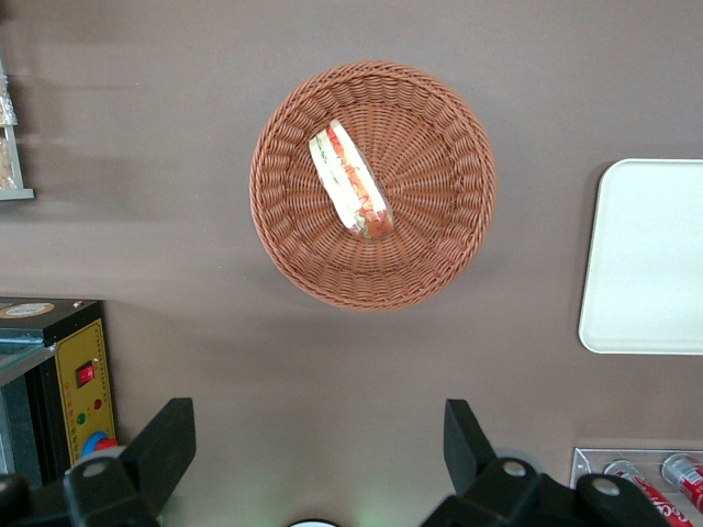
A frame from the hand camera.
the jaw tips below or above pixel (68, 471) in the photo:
above
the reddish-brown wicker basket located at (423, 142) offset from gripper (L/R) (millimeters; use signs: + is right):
100
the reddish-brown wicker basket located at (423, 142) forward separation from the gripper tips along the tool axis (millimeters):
397
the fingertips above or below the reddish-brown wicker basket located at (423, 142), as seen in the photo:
below
